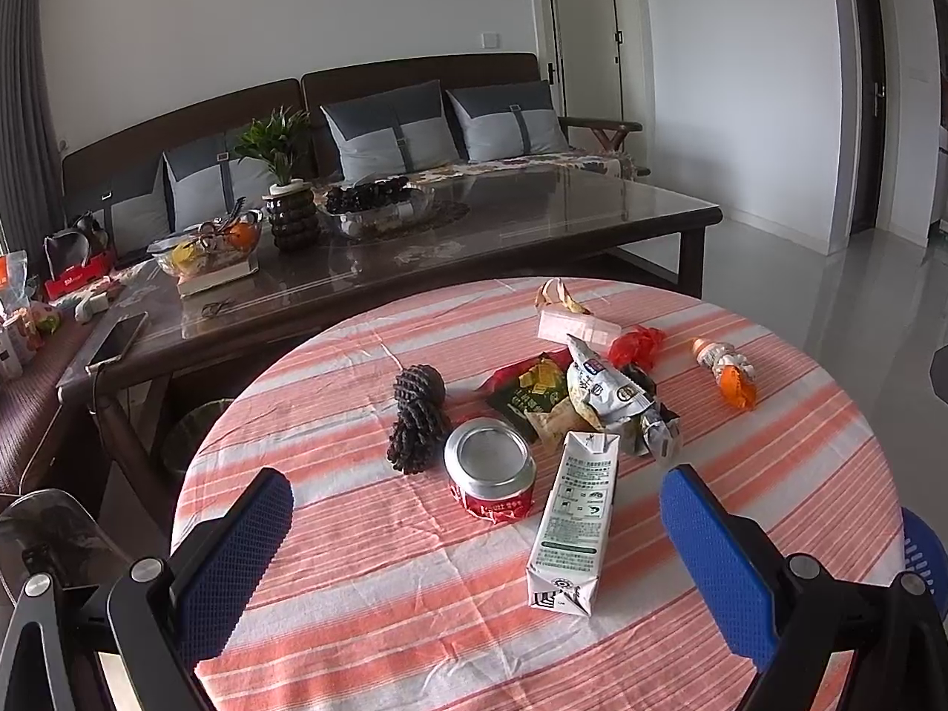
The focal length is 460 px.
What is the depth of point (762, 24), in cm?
167.0
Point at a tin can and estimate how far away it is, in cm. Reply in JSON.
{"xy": [489, 466], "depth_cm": 29.7}
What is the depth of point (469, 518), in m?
0.315
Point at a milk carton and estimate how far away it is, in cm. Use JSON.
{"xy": [571, 522], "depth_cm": 24.5}
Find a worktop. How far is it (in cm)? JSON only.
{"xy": [404, 655], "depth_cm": 22.2}
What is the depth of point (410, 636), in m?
0.233
